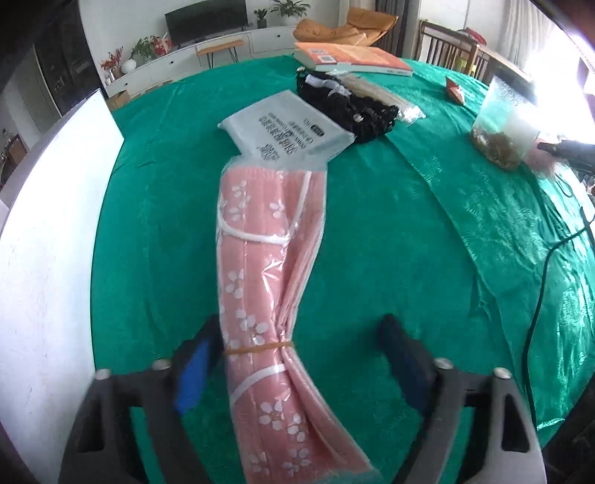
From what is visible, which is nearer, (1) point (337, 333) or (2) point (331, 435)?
(2) point (331, 435)

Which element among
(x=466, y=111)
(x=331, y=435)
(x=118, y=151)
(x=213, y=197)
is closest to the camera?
(x=331, y=435)

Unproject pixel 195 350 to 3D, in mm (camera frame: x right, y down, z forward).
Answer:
(-42, 37, 79)

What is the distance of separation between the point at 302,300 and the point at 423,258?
0.082m

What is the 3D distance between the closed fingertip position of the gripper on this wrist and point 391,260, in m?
0.065

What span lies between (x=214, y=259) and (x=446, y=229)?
16.4 centimetres

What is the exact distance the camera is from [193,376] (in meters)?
0.071

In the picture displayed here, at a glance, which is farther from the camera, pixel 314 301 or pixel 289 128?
pixel 289 128

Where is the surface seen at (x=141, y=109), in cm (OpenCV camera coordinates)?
(-29.5, -27.2, 28.2)

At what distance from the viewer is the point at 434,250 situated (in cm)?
13.7

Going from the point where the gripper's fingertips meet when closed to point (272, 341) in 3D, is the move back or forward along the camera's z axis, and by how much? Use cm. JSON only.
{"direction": "back", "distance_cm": 3.8}

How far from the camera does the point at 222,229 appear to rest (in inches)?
4.35

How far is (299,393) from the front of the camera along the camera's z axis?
0.084m

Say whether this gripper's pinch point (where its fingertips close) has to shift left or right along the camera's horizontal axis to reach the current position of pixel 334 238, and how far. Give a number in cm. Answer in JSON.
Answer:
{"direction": "right", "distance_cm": 2.1}

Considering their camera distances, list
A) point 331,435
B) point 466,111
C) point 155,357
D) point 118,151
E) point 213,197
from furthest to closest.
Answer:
point 466,111 → point 118,151 → point 213,197 → point 155,357 → point 331,435

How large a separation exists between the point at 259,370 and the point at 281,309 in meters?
0.030

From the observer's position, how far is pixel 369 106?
0.177 metres

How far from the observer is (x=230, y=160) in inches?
7.15

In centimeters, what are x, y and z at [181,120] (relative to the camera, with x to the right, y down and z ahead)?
(-15.6, -17.7, 23.1)

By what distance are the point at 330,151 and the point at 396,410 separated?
17.2 cm

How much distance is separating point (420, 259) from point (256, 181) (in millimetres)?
112

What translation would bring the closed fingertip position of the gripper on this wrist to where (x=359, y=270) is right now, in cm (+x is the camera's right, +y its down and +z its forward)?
(3.5, -2.6, 0.2)

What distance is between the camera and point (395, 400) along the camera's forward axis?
0.318 feet

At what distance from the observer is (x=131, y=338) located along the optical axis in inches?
4.46

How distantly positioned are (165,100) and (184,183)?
0.277 metres

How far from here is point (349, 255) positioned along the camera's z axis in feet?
0.449

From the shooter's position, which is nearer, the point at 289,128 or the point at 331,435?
the point at 331,435
